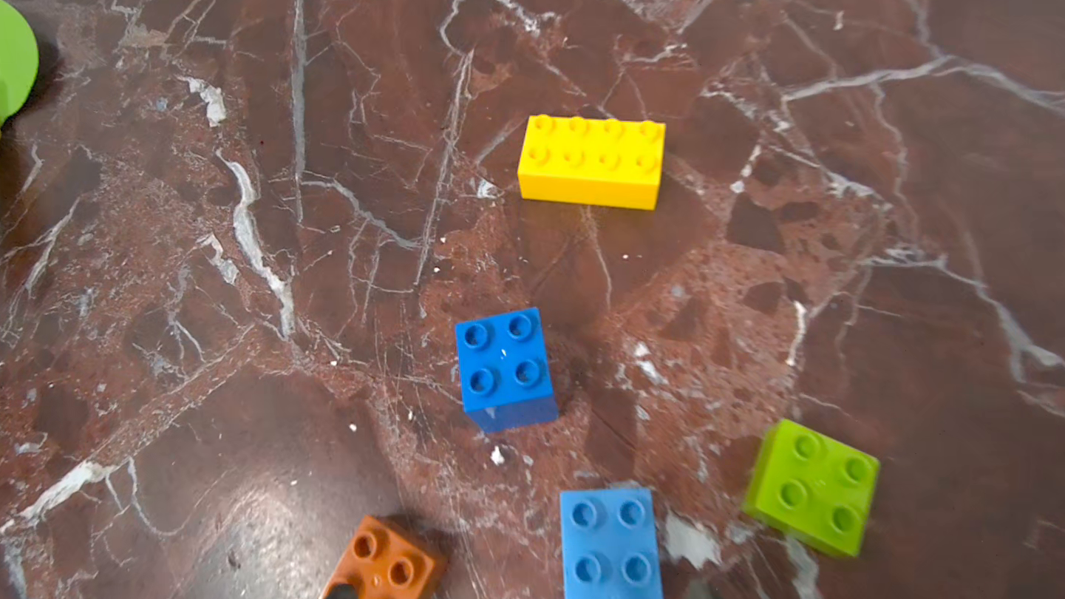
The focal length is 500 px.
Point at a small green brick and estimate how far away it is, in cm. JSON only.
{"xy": [814, 478], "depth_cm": 16.9}
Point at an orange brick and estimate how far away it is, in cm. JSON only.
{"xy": [390, 571], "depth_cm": 17.2}
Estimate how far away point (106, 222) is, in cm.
27.9
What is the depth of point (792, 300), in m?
0.212
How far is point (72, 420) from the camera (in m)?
0.237
